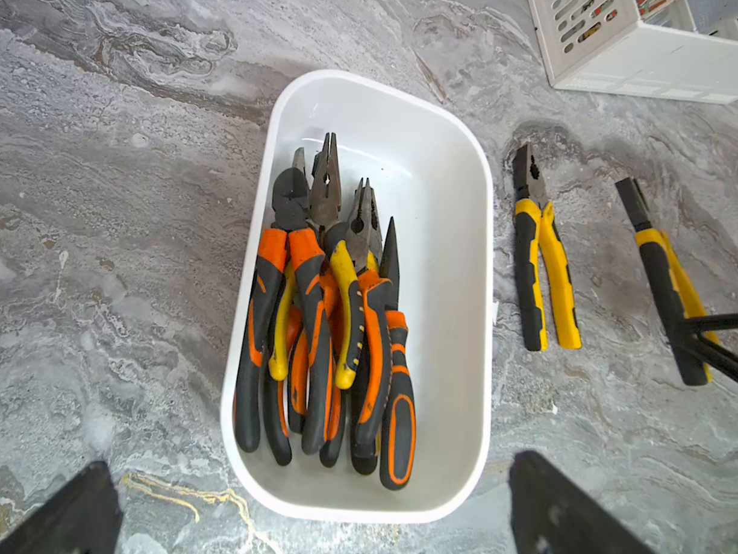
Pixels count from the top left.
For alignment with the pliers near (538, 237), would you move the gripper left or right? right
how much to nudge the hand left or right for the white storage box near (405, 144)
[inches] right: 3 inches
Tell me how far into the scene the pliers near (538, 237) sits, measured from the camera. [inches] approx. 14 inches
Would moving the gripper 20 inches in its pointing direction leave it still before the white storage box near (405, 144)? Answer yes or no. no
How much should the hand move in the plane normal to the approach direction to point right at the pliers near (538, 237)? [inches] right: 8 inches and down: 3 inches
